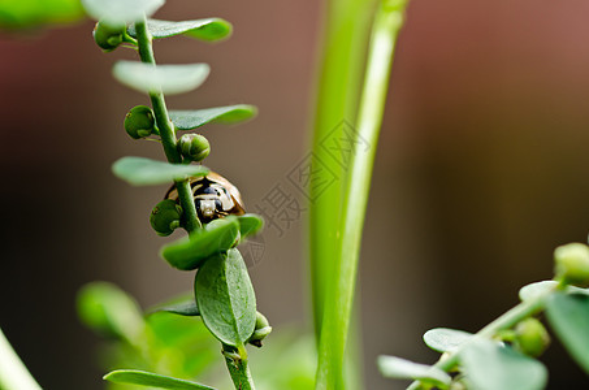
If you stretched a string from the green leaf at (187, 29) straight to the plant stem at (167, 131), how long would it be? I need it in millimetres. Format: JSON Answer: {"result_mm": 8}
So how far away from us is the plant stem at (167, 131) in this picture? I need it in millimetres. Format: JSON Answer: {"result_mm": 67}
Roughly how far is the round green bud at (531, 337) from the beetle's shell at (212, 196) in the actual scene? I need it in millimetres. Format: JSON Answer: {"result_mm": 25}
